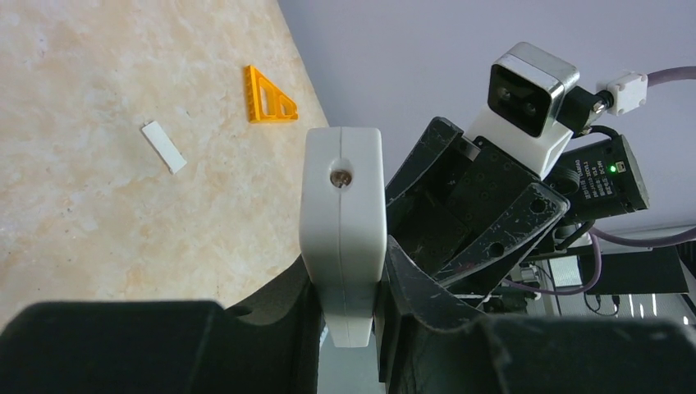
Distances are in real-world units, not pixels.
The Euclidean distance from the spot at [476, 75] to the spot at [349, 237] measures 75.7 cm.
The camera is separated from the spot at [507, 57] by 20.0 cm.
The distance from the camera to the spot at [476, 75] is 74.0 cm.
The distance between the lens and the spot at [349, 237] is 7.9 cm.
